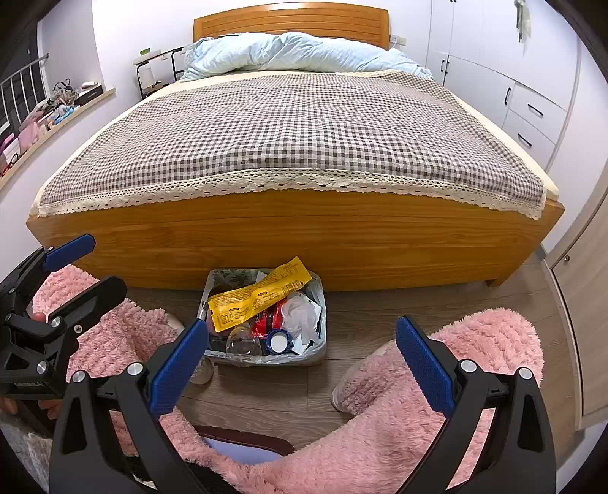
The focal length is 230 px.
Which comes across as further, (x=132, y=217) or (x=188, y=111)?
(x=188, y=111)

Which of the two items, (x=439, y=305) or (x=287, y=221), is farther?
(x=439, y=305)

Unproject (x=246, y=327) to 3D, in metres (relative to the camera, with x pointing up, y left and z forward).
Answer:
(-0.148, 0.107, 0.430)

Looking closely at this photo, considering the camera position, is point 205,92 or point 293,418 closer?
point 293,418

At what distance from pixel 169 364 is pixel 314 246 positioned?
1.308 feet

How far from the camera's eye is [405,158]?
0.332 metres

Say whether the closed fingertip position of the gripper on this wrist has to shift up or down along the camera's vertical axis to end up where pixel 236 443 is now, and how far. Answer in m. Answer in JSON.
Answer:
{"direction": "down", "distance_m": 0.265}

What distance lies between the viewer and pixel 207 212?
1.259 feet

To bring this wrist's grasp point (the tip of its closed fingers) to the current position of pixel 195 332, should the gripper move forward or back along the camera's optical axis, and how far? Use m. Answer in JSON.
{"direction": "back", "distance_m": 0.031}

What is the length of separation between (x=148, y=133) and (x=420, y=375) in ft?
2.139

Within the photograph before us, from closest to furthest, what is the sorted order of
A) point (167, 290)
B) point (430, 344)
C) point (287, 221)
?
point (430, 344) → point (287, 221) → point (167, 290)

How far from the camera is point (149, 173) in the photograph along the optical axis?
335 millimetres

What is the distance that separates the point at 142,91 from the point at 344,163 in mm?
2271

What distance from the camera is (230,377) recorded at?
0.520 metres

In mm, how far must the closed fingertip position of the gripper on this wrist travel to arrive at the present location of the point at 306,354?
312

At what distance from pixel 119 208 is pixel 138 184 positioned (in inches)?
3.07

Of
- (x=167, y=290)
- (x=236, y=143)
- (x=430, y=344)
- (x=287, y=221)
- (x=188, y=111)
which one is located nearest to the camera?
(x=430, y=344)

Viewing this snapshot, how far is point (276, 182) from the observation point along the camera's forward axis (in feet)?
1.132

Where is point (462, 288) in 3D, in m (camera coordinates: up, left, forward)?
(-0.129, -0.553, 0.665)

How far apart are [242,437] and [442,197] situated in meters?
0.544

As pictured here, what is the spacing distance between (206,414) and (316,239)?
51.5cm

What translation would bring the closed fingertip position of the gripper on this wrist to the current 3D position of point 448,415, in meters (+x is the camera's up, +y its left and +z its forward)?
(-0.022, -0.051, -0.073)

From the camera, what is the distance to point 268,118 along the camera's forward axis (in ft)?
1.346

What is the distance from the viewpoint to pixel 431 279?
0.588 metres

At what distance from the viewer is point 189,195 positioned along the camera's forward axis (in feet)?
1.144

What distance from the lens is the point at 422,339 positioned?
0.090m

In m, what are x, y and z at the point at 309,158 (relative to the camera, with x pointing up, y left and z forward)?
(0.138, -0.012, 0.329)
